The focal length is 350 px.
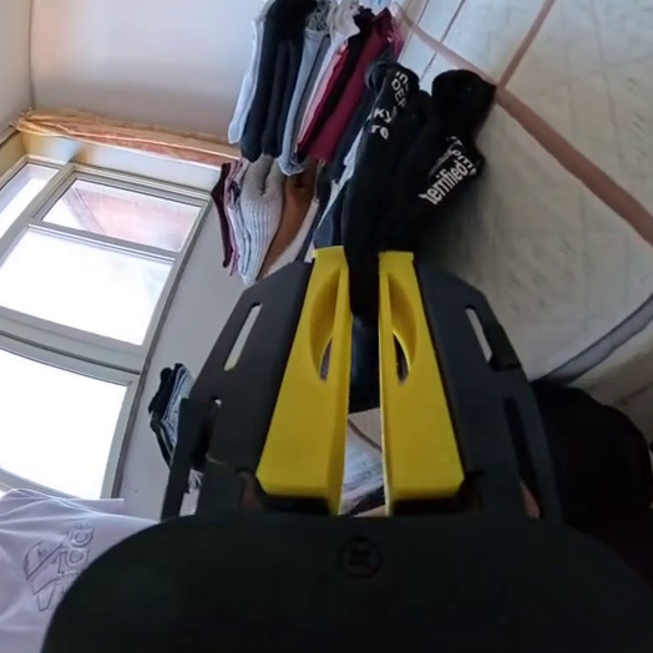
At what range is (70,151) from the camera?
218.8 centimetres

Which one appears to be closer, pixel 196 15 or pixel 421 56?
pixel 421 56

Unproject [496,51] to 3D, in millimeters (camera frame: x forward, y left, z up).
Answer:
(206, -134, 224)

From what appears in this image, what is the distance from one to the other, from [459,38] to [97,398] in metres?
1.97

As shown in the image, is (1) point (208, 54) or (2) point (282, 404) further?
(1) point (208, 54)

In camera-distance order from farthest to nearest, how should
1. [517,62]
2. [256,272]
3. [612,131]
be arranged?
[256,272] > [517,62] > [612,131]

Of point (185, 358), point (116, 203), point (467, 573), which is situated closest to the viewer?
point (467, 573)

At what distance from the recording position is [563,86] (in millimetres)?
145

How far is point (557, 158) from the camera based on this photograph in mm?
161

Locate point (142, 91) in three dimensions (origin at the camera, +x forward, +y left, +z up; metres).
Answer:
(2.017, 1.404, 1.666)

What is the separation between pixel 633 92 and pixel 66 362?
2.14 metres

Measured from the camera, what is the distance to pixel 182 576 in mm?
46

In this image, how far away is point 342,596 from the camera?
1.71 inches

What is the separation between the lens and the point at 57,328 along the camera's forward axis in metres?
1.61

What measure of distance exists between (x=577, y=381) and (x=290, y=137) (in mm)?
685

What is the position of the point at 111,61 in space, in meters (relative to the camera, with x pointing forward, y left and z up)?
(1.794, 1.614, 1.825)

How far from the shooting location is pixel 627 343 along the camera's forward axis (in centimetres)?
18.8

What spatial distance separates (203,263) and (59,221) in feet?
4.31

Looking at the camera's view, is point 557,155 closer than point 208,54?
Yes

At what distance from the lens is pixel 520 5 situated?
0.568ft

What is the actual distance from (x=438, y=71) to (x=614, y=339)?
13.43 inches

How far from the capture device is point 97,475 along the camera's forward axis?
1.39 m

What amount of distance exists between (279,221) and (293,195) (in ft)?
0.28
